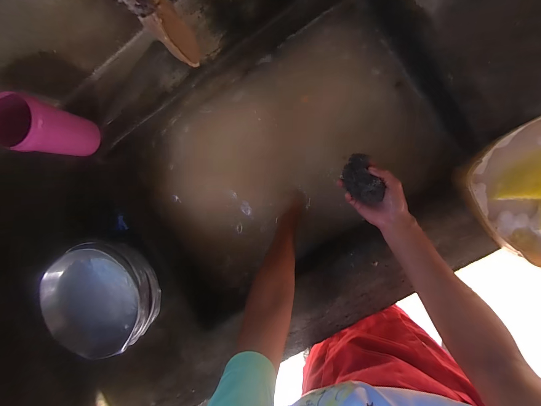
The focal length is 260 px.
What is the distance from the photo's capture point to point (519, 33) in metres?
0.419

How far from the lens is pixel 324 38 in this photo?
544mm

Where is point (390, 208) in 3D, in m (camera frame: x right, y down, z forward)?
(0.194, 0.010, 0.418)

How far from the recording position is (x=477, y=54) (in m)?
0.432

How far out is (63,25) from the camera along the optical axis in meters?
0.419

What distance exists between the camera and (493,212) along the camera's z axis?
1.294 ft

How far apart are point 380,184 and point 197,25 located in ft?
1.453

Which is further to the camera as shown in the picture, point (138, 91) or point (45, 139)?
point (138, 91)

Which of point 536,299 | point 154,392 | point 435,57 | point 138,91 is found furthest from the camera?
point 536,299

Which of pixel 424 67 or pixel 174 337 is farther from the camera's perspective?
pixel 174 337

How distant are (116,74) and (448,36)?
609 mm

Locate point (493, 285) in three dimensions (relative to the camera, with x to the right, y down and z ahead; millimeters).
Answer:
(1273, 474, 1474)

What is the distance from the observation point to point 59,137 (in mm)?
461

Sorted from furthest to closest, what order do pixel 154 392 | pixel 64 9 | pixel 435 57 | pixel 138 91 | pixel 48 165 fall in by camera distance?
1. pixel 48 165
2. pixel 154 392
3. pixel 138 91
4. pixel 435 57
5. pixel 64 9

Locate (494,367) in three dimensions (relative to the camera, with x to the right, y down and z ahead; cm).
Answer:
(26.7, 19.6, 30.7)

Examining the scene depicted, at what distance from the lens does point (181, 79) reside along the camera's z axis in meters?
0.497

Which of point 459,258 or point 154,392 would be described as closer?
point 459,258

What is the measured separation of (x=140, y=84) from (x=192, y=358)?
0.571 metres

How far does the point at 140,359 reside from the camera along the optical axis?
0.571 meters

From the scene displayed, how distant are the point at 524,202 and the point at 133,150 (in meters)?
0.725

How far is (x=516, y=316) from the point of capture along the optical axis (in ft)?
4.586

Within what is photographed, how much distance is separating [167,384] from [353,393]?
466mm

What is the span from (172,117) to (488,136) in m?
0.615
